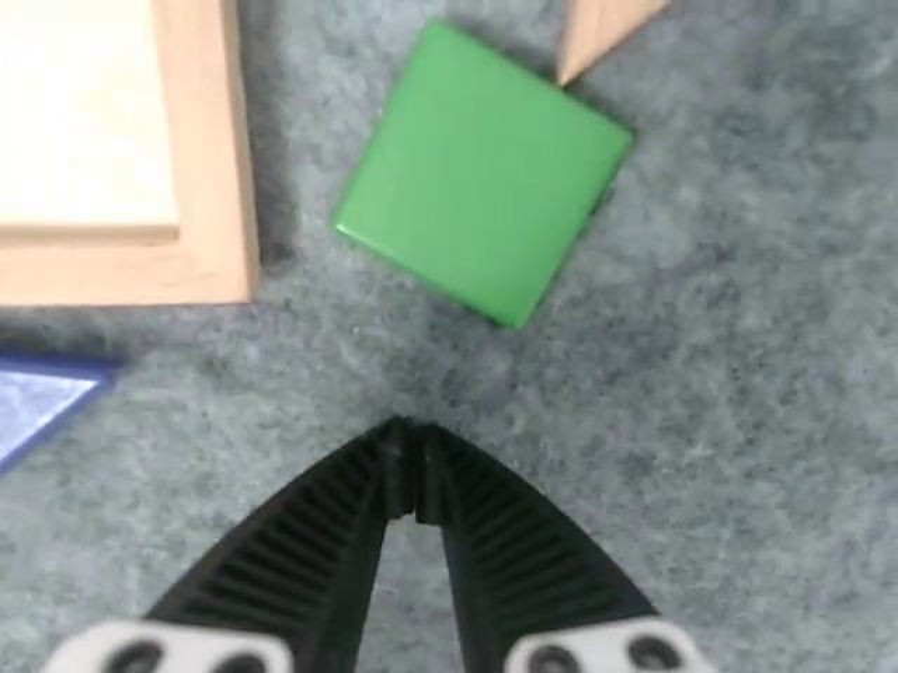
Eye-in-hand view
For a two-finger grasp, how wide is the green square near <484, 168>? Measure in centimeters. 3.5
